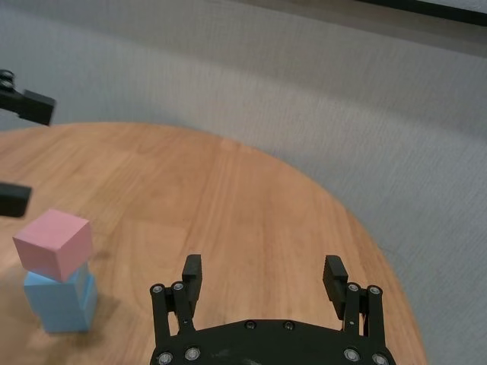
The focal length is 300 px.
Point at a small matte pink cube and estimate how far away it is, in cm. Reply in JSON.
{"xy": [53, 245], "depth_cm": 17.7}
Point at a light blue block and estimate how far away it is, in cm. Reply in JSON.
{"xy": [49, 296], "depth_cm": 19.6}
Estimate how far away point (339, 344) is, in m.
0.101
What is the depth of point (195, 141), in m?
0.503
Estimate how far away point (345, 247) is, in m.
0.348
